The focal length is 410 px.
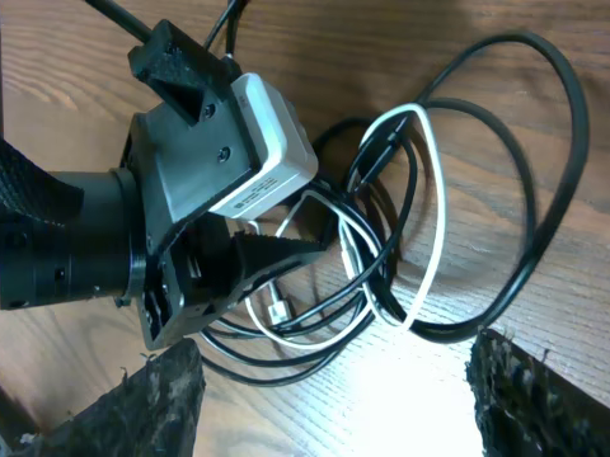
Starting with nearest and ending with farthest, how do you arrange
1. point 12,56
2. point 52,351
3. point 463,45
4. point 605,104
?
point 605,104
point 463,45
point 52,351
point 12,56

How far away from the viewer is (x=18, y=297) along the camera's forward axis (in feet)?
0.531

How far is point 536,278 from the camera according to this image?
195 millimetres

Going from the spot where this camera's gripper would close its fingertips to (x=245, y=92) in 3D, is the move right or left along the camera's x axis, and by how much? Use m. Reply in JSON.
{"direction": "left", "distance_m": 0.024}

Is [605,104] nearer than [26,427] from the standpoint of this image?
Yes

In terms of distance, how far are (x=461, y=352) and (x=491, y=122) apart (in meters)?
0.122

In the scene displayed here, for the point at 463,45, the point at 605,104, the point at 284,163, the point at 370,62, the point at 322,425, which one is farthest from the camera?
the point at 322,425

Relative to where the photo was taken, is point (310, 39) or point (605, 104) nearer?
point (605, 104)

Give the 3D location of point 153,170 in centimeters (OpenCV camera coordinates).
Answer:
(-6.2, -2.4, 17.1)

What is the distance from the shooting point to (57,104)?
0.463 meters

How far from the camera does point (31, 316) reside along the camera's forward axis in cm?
51.0

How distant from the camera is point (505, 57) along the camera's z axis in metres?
0.201

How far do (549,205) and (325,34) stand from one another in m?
0.169

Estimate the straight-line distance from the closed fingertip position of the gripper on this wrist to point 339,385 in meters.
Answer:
0.179

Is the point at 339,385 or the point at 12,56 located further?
the point at 12,56

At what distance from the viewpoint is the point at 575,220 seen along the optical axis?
185mm

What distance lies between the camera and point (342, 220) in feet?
0.785

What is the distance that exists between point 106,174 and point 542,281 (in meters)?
0.211

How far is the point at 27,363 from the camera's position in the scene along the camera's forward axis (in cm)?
51.9

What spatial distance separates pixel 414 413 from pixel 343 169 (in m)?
0.149

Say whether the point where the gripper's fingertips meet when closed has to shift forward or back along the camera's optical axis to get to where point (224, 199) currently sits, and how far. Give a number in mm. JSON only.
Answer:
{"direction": "forward", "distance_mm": 55}

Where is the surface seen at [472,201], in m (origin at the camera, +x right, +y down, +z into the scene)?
(0.088, -0.014, 0.212)

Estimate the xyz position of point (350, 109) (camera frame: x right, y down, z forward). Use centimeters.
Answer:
(2.8, -7.3, 25.3)

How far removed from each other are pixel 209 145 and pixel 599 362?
0.193 meters

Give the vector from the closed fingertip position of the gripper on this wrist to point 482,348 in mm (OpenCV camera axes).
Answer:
(35, -7, -4)

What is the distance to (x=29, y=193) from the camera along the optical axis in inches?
5.05

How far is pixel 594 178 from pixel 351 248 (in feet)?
0.413
